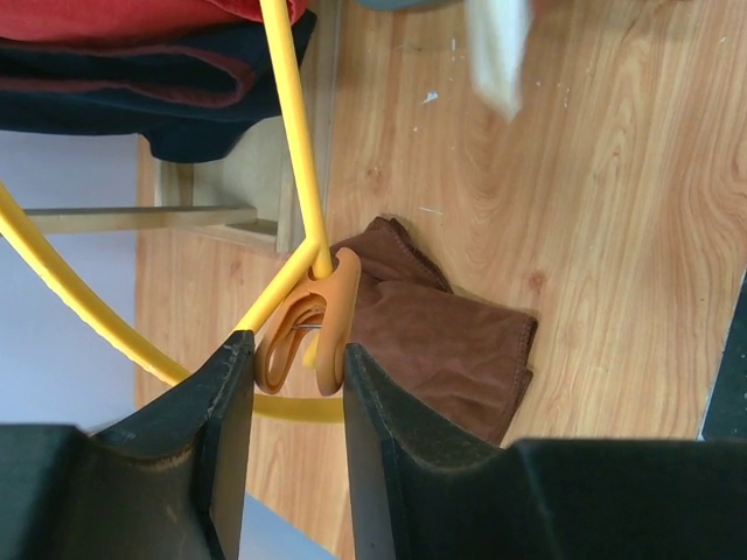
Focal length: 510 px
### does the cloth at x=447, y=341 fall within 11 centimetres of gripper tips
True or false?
false

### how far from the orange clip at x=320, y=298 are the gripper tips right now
approximately 17 millimetres

